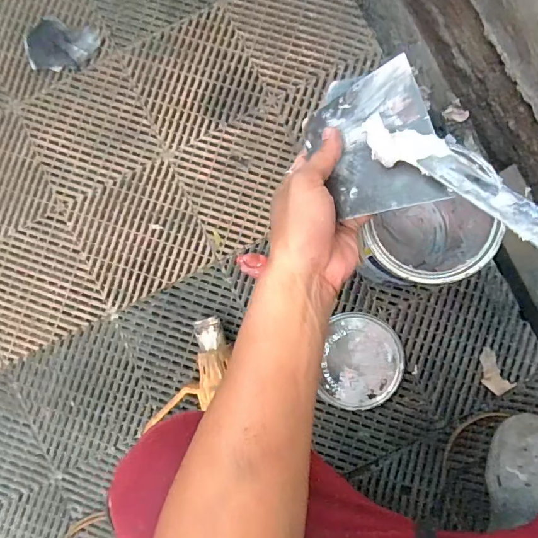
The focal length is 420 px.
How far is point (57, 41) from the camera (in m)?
0.71
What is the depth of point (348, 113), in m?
0.33
